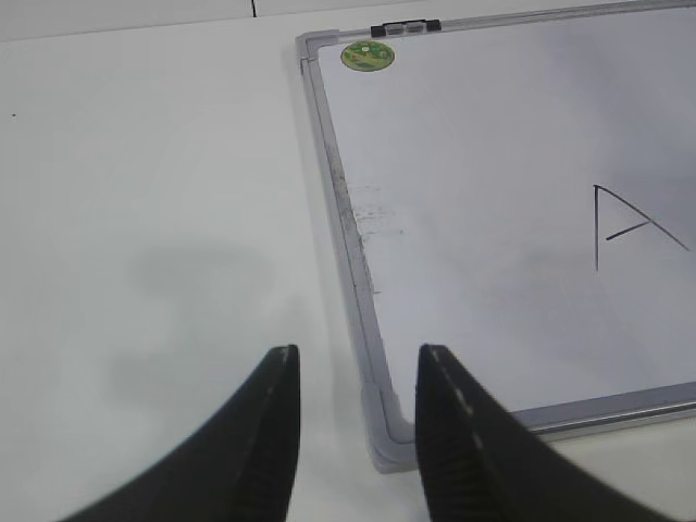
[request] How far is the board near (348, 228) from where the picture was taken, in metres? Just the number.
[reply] 0.402
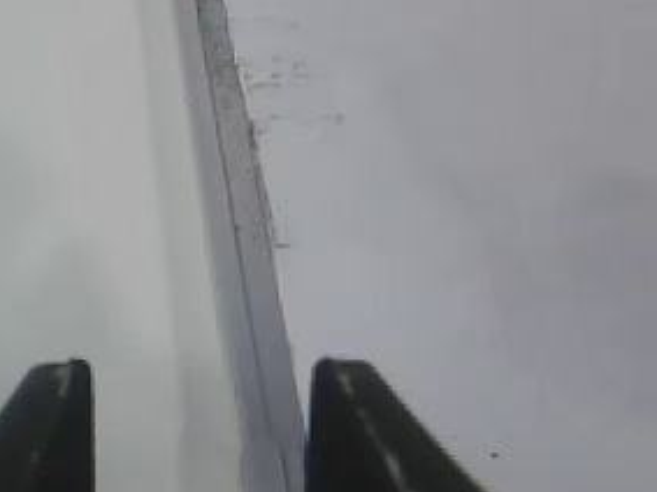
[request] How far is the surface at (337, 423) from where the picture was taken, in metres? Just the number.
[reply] 0.105
